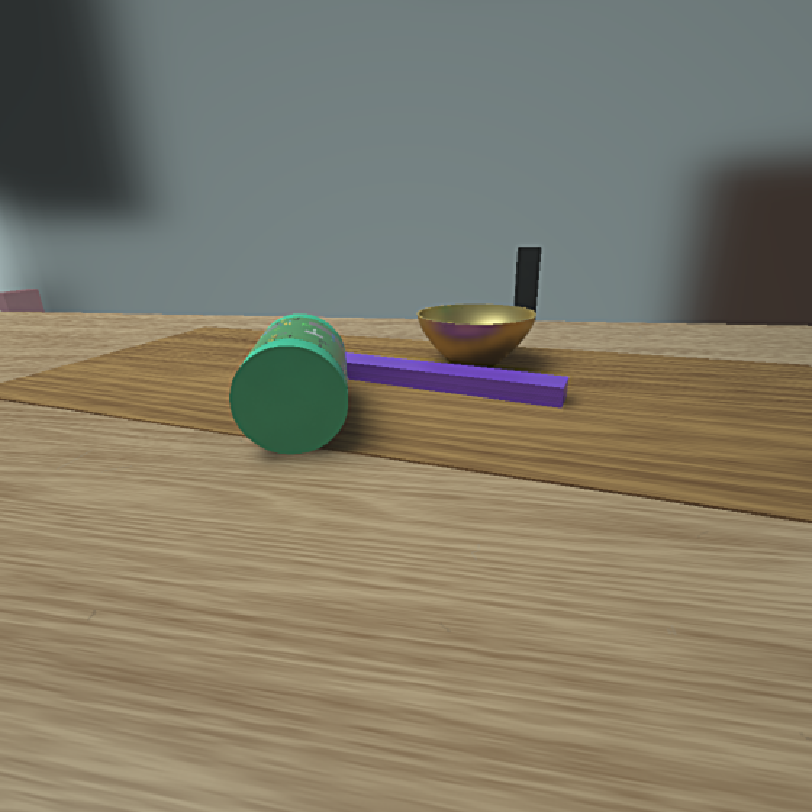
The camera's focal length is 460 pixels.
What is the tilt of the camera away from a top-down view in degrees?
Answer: Approximately 69 degrees.
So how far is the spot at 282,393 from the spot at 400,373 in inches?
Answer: Approximately 5.0 inches.
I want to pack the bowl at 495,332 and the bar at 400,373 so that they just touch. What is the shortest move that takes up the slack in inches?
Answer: Approximately 0.8 inches.
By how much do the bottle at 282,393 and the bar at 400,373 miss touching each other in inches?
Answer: Approximately 0.4 inches.
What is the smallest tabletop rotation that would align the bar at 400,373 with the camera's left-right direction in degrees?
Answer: Approximately 25 degrees.
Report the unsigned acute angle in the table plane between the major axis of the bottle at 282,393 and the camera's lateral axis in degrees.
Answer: Approximately 82 degrees.
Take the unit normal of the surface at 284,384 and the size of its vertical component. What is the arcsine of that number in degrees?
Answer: Approximately 0 degrees.
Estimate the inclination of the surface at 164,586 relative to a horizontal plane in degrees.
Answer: Approximately 0 degrees.
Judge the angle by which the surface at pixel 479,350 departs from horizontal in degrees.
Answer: Approximately 53 degrees.
